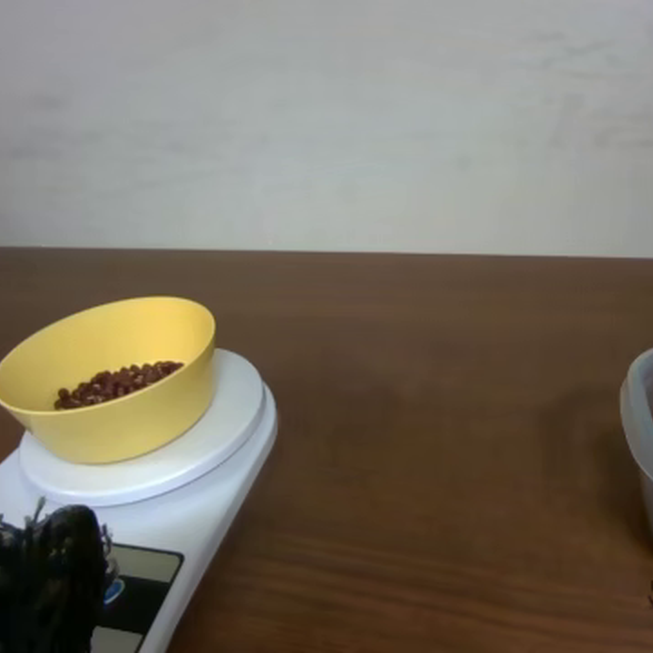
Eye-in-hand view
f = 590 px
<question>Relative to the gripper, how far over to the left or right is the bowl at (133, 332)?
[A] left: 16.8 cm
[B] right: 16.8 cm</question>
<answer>[A]</answer>
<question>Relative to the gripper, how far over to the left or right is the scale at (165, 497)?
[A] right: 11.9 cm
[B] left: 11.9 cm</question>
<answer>[B]</answer>
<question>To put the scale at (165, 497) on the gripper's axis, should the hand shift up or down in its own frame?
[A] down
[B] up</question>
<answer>[A]</answer>
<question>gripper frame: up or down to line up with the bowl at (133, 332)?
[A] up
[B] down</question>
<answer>[B]</answer>
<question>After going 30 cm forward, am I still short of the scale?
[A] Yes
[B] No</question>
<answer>[B]</answer>
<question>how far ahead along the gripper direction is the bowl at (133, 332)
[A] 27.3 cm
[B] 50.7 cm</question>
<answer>[A]</answer>
